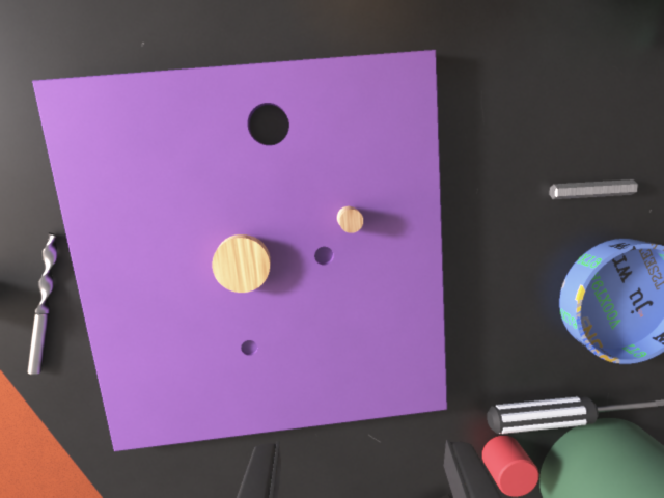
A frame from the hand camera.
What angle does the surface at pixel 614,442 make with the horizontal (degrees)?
89

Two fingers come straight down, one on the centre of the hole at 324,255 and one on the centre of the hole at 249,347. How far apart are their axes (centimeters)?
7

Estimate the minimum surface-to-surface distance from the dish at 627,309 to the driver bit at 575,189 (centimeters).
3

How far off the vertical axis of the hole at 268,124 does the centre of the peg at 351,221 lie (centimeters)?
6

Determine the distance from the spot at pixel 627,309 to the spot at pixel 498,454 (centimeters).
12

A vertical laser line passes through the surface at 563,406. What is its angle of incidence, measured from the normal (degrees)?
66

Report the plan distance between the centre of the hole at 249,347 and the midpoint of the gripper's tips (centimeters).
5

